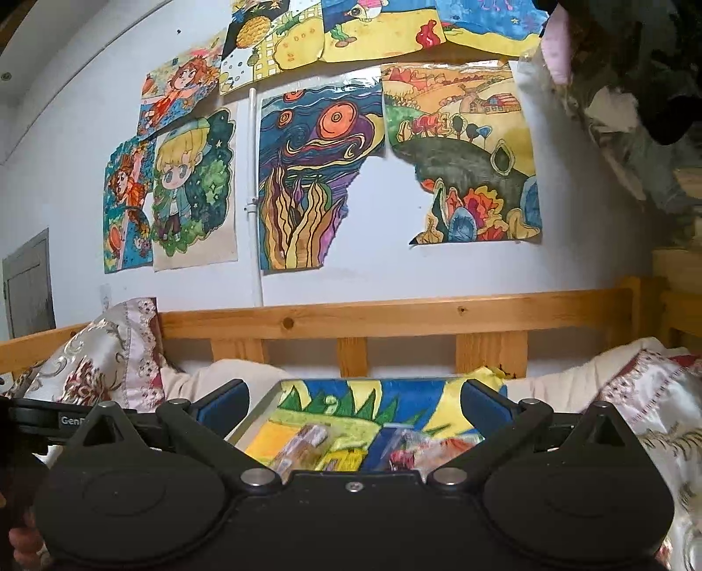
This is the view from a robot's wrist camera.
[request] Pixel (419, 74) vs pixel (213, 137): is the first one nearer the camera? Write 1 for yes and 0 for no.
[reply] 1
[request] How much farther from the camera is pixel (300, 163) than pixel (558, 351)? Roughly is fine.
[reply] Roughly 0.12 m
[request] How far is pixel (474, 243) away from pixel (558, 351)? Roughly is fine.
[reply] Roughly 0.23 m
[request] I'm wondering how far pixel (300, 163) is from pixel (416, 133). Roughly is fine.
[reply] Roughly 0.22 m
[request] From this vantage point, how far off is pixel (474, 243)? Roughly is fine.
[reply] Roughly 0.53 m
